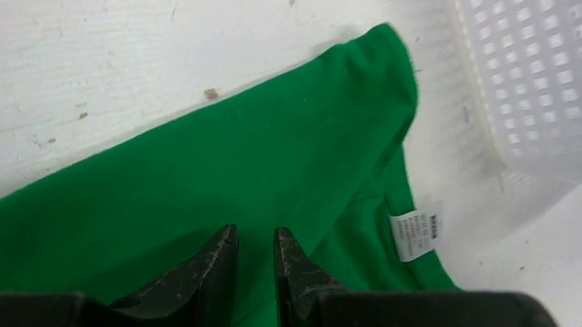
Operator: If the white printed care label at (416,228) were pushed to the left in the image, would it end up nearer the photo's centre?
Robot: yes
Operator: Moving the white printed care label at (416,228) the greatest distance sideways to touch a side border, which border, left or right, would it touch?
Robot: left
